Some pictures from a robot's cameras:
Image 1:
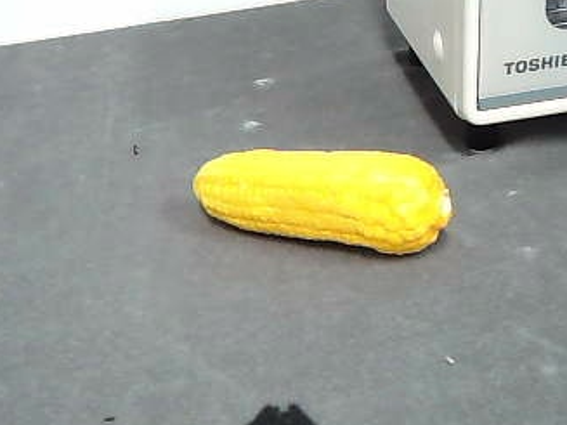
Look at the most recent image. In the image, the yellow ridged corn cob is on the right.
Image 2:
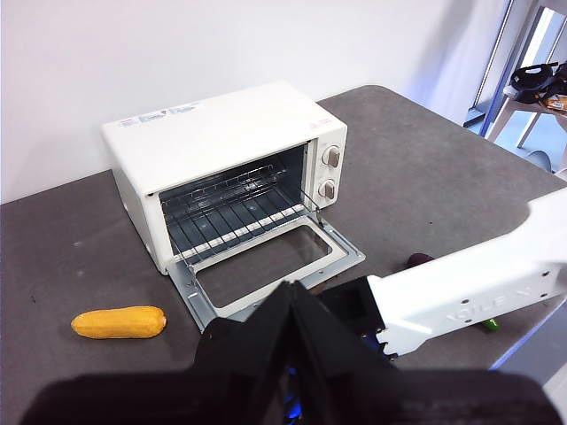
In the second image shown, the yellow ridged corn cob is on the left.
